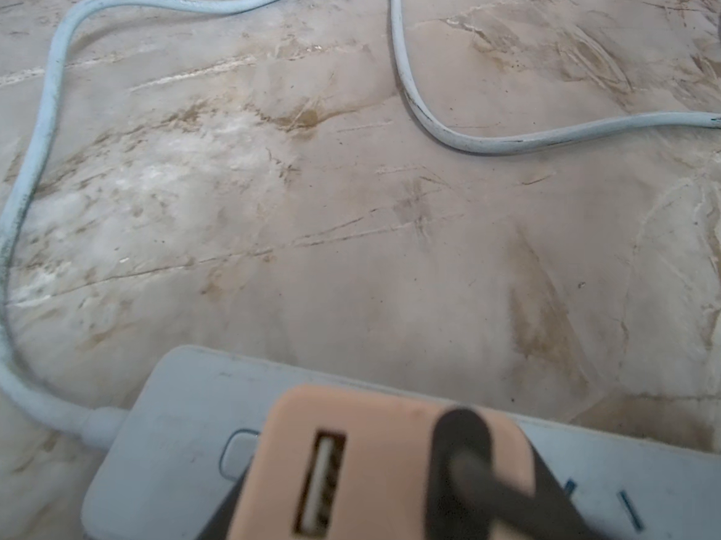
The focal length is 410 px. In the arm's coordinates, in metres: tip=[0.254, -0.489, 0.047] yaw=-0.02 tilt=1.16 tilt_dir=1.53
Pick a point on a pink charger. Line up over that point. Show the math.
Pink charger: at (365, 442)
Where the gripper would land: (399, 448)
Offset right in the picture: about -0.007 m
Offset up in the picture: about -0.006 m
Picture right, in the arm's axes = (cos(yaw), sin(yaw)) = (cos(-0.02), sin(-0.02)) = (1.000, -0.020)
Picture up, in the arm's axes = (-sin(yaw), cos(yaw)) = (0.020, 1.000)
Move = offset right * picture right + offset up * picture up = -0.007 * (1.000, -0.020) + (-0.006) * (0.020, 1.000) = (-0.007, -0.006) m
Target = tip + move = (0.254, -0.489) + (-0.007, -0.006) = (0.247, -0.495) m
Distance to move = sqrt((-0.007)^2 + (-0.006)^2) = 0.009 m
Already lined up (within 0.02 m)? 0.009 < 0.02, so yes
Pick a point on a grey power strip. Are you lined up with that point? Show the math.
Grey power strip: at (186, 406)
Where the gripper would land: (399, 448)
Offset right in the picture: about -0.055 m
Offset up in the picture: about 0.012 m
Picture right, in the arm's axes = (cos(yaw), sin(yaw)) = (cos(-0.02), sin(-0.02)) = (1.000, -0.020)
Picture up, in the arm's axes = (-sin(yaw), cos(yaw)) = (0.020, 1.000)
Move = offset right * picture right + offset up * picture up = -0.055 * (1.000, -0.020) + 0.012 * (0.020, 1.000) = (-0.055, 0.013) m
Target = tip + move = (0.254, -0.489) + (-0.055, 0.013) = (0.199, -0.476) m
Distance to move = sqrt((-0.055)^2 + 0.013^2) = 0.057 m
Lined up (within 0.02 m)? 0.057 >= 0.02, so no
